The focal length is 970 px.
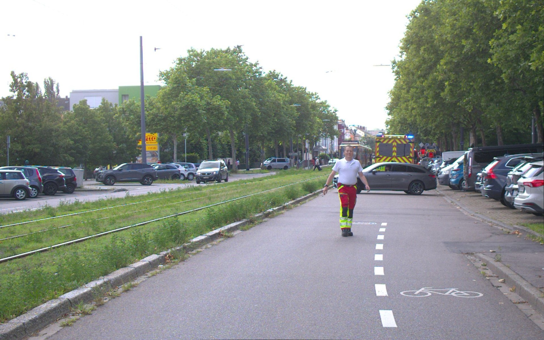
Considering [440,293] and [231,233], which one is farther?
[231,233]

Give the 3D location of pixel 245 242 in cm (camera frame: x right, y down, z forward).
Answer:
(-44, 133, 1721)

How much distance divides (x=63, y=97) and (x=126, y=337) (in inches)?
2524

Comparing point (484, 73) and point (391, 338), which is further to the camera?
point (484, 73)

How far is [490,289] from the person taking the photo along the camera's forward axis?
11.2m

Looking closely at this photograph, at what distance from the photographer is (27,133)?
223ft

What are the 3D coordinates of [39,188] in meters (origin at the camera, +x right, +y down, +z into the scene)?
(-10.72, 1.02, 45.03)

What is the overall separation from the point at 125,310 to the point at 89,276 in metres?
1.59

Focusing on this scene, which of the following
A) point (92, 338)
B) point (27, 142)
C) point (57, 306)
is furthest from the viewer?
point (27, 142)

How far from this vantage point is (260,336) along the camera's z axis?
8032 mm

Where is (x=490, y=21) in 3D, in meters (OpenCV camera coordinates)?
(7.60, -4.99, 33.52)

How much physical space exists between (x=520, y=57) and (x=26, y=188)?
24.1 m

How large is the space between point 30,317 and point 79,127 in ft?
210

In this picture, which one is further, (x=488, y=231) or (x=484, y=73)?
(x=484, y=73)

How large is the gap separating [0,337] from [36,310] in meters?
1.35

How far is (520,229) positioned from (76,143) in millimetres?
54782

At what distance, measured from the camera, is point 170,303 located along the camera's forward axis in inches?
386

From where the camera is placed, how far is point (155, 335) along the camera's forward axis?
26.6 feet

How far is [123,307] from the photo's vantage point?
31.4 feet

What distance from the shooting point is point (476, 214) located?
27.2m

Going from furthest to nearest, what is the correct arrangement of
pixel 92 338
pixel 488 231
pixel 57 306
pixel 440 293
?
pixel 488 231 > pixel 440 293 > pixel 57 306 > pixel 92 338

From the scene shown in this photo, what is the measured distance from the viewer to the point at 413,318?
9.10 m

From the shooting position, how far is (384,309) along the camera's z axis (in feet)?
31.4
